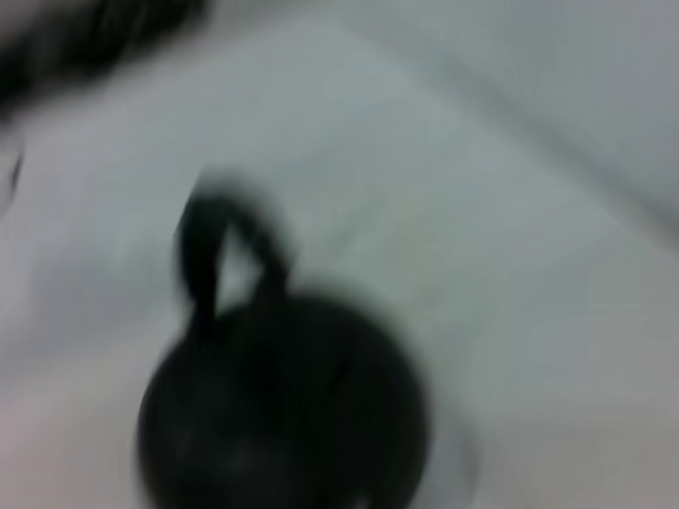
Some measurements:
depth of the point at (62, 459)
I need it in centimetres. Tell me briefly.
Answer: The point at (62, 459) lies at roughly 43.9 cm from the camera.
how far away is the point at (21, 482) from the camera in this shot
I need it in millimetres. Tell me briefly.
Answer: The camera sees the point at (21, 482) at a depth of 432 mm.
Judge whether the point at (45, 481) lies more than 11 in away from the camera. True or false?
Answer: true
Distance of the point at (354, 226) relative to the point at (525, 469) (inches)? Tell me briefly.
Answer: Straight-line distance, the point at (525, 469) to the point at (354, 226): 8.7 in.
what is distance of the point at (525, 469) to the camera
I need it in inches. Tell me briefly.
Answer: Seen from the camera, the point at (525, 469) lies at a depth of 14.9 in.
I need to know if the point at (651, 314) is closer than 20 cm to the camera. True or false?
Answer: false
